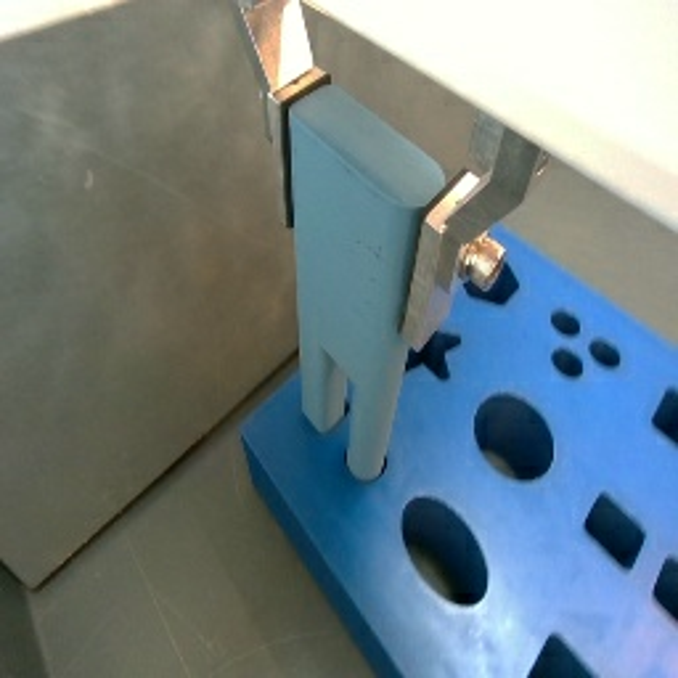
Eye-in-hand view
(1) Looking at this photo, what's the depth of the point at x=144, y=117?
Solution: 0.262 m
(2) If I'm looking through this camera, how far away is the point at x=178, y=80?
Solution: 0.272 m
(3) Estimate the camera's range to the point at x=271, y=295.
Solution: 0.314 m
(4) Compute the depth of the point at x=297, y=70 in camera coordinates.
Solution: 0.135 m
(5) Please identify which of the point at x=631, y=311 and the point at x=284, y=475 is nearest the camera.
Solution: the point at x=284, y=475
